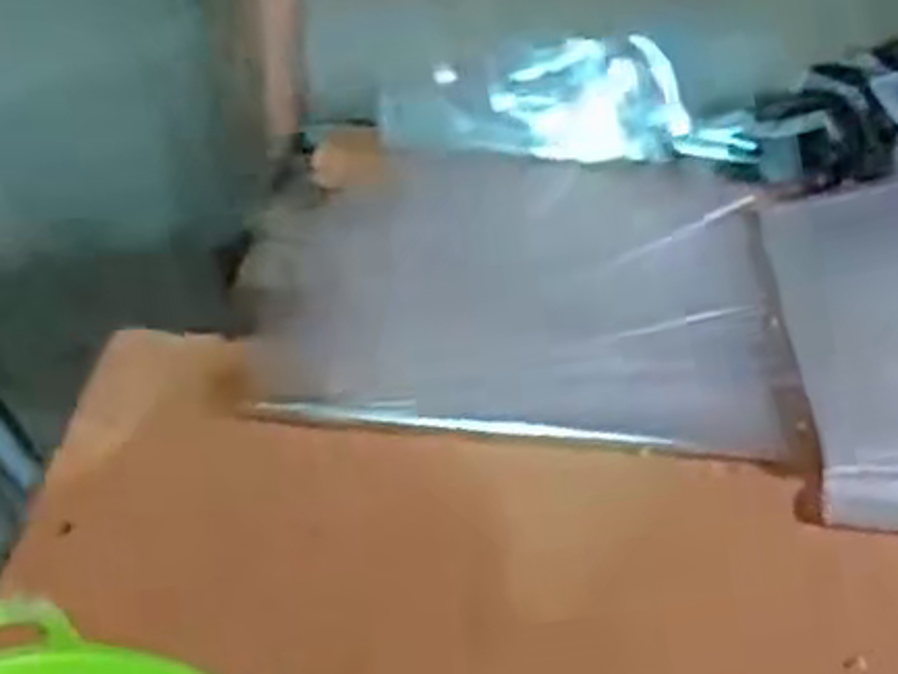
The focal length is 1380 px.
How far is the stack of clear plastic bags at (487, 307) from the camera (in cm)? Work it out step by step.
Endpoints: (235, 289), (789, 343)
Physical span ≈ 30.4 cm
Span in the image = √((789 − 235)² + (343 − 289)²) = 557 px
Depth = focal length × physical span / span in the image = 1380 × 30.4 / 557 = 75.3 cm
